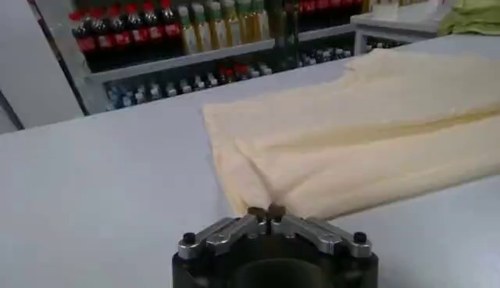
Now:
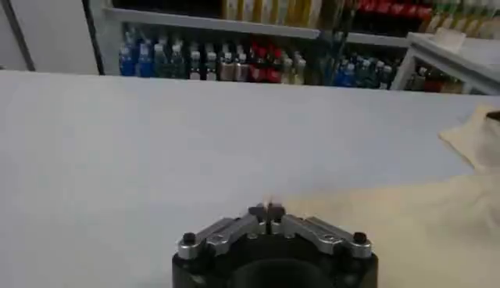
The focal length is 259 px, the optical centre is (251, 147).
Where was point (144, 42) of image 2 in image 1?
[126, 95]
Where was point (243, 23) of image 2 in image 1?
[206, 53]
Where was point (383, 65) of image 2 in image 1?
[343, 51]
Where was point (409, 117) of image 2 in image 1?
[341, 77]
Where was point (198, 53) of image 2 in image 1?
[174, 90]
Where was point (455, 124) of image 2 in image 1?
[380, 72]
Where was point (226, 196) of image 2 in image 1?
[191, 162]
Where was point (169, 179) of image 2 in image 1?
[148, 163]
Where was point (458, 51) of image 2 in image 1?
[397, 18]
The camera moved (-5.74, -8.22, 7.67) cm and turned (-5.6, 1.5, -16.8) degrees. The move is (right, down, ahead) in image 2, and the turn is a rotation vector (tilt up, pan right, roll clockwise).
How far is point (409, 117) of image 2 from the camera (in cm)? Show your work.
Same point in image 1: (341, 77)
Lens distortion: small
Corrected for the turn = (341, 77) rotated by (5.6, -1.5, 16.8) degrees = (356, 79)
Disparity in x = 356 - 409 = -53 px
Pixels from centre = 356 - 251 = 105 px
Depth = (focal length * move right - pixels from centre * move ahead) / disparity = (259 * (-5.74) - 105 * 7.67) / (-53) = (-1486.66 - 805.35) / (-53) = -2292.01 / (-53) = 43.2 cm
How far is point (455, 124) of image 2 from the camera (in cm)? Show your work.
Same point in image 1: (380, 72)
Lens distortion: small
Corrected for the turn = (380, 72) rotated by (5.6, -1.5, 16.8) degrees = (395, 86)
Disparity in x = 395 - 455 = -60 px
Pixels from centre = 395 - 251 = 144 px
Depth = (focal length * move right - pixels from centre * move ahead) / disparity = (259 * (-5.74) - 144 * 7.67) / (-60) = (-1486.66 - 1104.48) / (-60) = -2591.14 / (-60) = 43.2 cm
